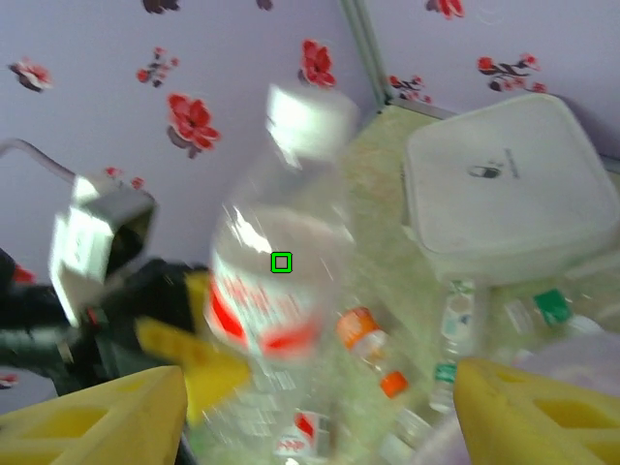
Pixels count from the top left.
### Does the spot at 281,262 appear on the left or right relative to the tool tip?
left

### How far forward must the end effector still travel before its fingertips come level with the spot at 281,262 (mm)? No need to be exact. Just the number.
72

